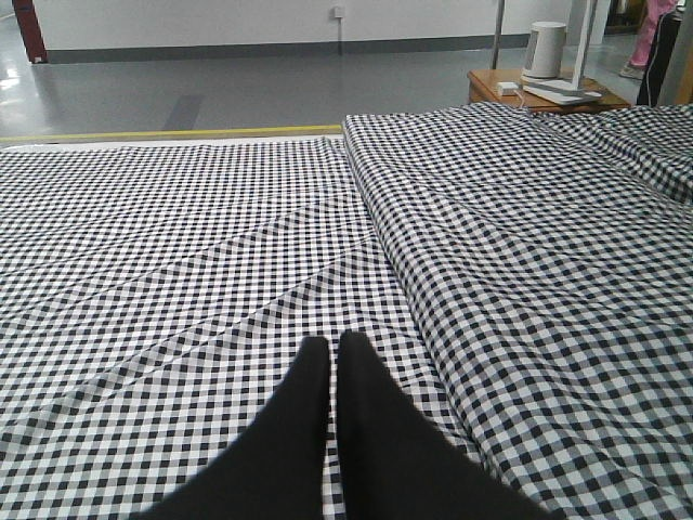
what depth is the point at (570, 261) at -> Around 77.5 centimeters
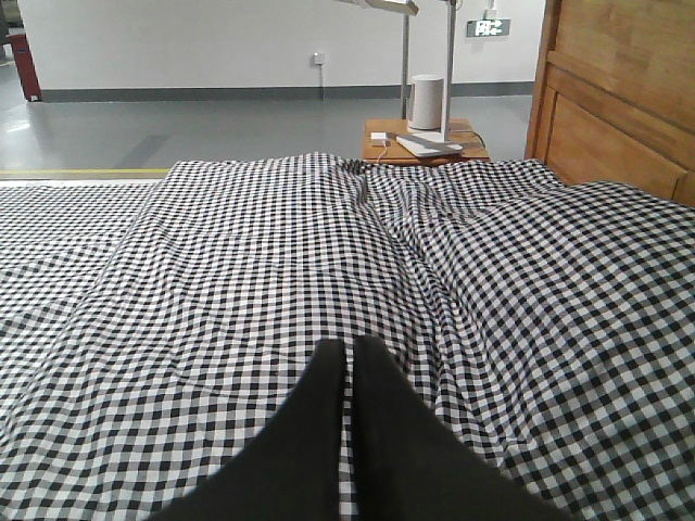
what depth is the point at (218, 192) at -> Around 125.0 centimeters
